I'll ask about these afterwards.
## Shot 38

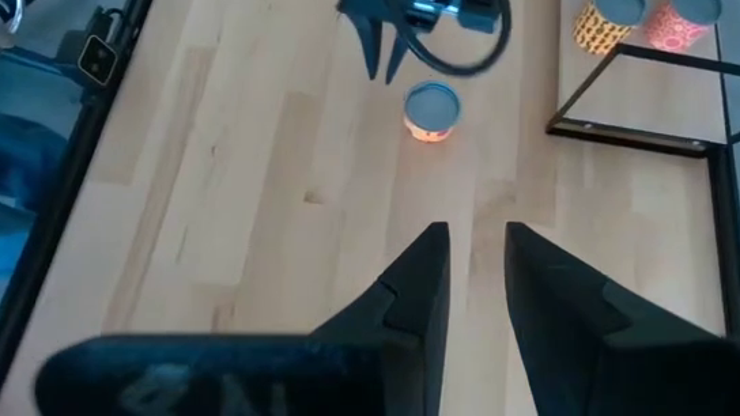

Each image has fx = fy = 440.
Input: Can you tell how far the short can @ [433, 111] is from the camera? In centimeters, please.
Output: Approximately 50.1 centimetres
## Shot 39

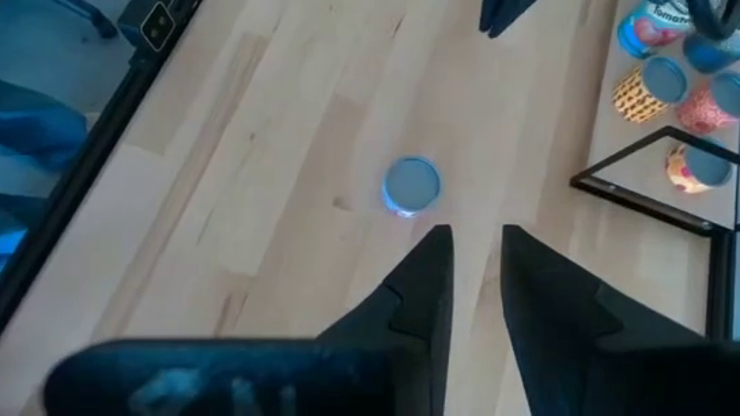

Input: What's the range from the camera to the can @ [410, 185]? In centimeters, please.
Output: Approximately 50.6 centimetres
